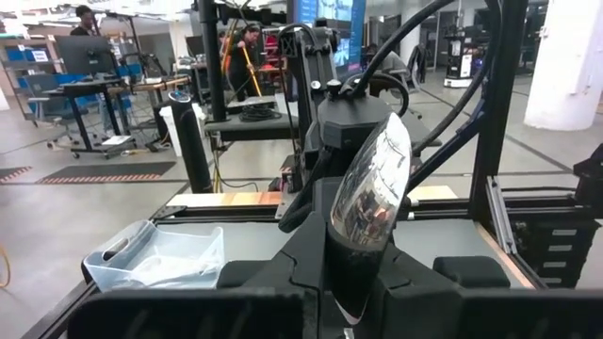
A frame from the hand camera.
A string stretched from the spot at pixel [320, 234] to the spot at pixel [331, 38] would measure 383 millimeters.
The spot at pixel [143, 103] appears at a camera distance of 4965 millimeters.
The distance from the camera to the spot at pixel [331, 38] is 411 millimeters.
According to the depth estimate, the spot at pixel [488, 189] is 611 millimeters from the camera.
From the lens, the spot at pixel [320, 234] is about 85 millimeters away.
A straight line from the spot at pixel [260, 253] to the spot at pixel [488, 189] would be 473 millimeters long.
